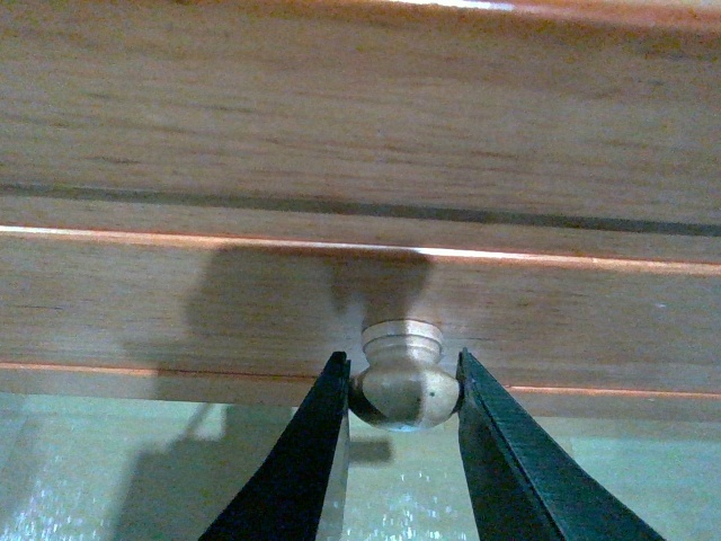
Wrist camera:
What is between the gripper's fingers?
A round metallic-looking knob

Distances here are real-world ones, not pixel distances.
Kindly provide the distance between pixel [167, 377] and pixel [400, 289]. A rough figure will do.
9 cm

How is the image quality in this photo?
The image is somewhat soft and grainy, with shadows falling across the scene.

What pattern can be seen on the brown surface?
Horizontal wood grain

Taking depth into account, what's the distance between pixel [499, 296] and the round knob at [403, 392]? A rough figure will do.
3 cm

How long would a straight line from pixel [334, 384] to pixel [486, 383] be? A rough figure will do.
3 cm

